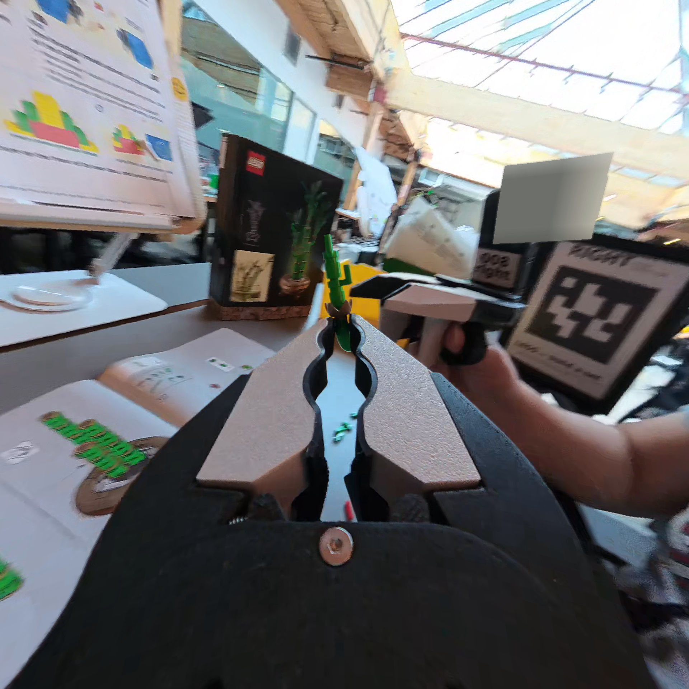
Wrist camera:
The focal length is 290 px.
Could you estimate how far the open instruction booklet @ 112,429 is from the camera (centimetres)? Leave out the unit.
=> 24.7
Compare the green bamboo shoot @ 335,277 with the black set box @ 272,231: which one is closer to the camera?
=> green bamboo shoot
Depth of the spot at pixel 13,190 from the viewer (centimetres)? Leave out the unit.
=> 25.5
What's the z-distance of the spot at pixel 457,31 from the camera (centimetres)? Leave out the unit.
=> 497.8
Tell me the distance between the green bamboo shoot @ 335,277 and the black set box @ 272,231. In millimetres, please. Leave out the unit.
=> 364
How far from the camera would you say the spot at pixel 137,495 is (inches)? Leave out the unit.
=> 2.4
